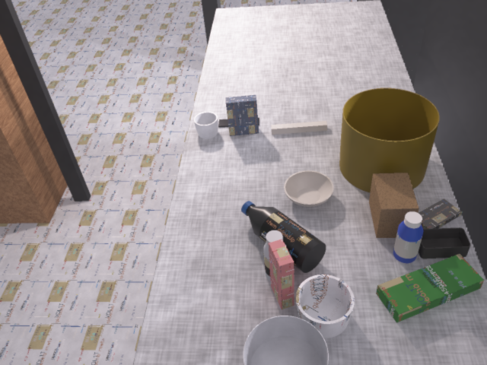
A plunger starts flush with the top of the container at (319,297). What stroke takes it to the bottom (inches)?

about 1.9 in

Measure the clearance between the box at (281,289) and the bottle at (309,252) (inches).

about 1.2 in

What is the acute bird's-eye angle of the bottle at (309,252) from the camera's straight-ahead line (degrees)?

about 37°

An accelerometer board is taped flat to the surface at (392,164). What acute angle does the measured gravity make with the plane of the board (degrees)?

about 0°

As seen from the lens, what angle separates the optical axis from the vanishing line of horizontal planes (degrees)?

about 43°

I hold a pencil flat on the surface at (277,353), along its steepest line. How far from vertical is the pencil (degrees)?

about 90°

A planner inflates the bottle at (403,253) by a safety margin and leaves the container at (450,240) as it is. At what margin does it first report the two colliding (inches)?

about 0.2 in

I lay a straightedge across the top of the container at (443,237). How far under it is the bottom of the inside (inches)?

about 1.2 in

